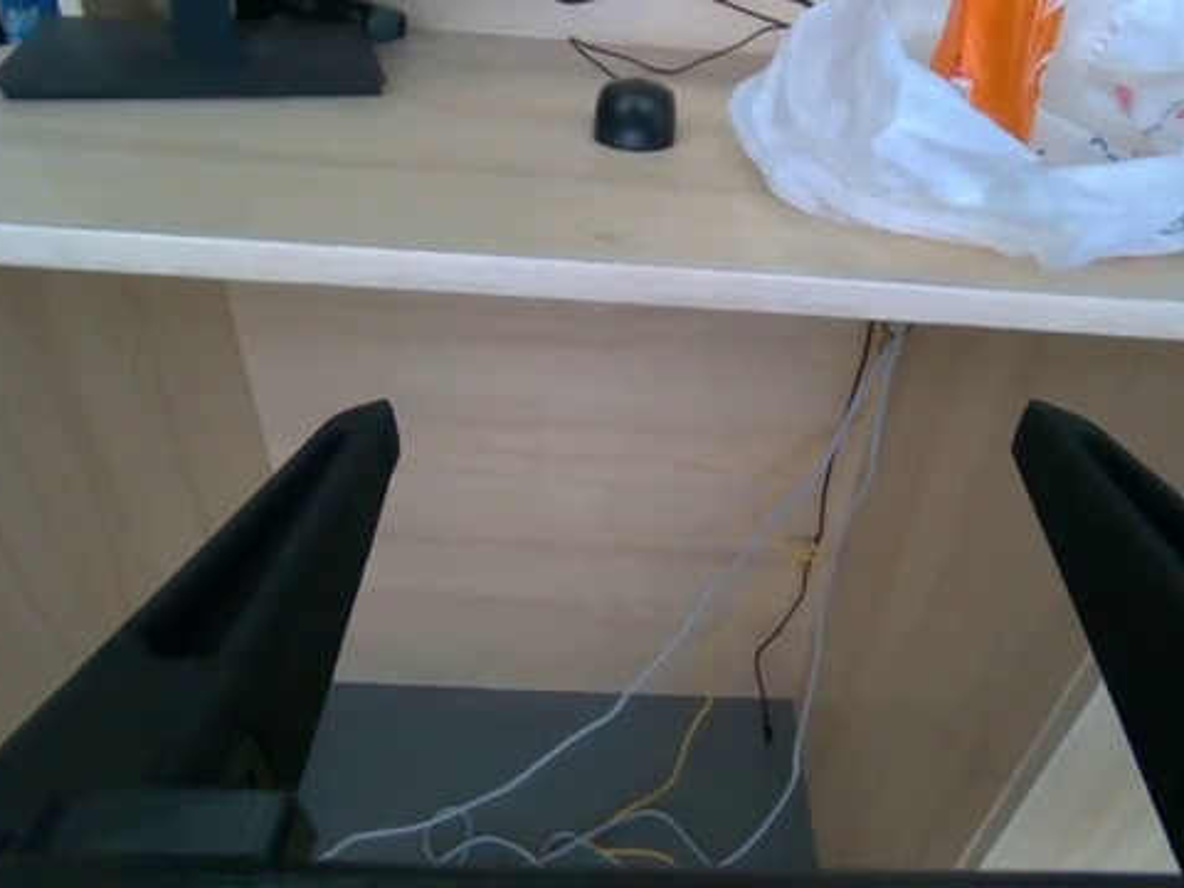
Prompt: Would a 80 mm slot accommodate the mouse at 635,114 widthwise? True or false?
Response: true

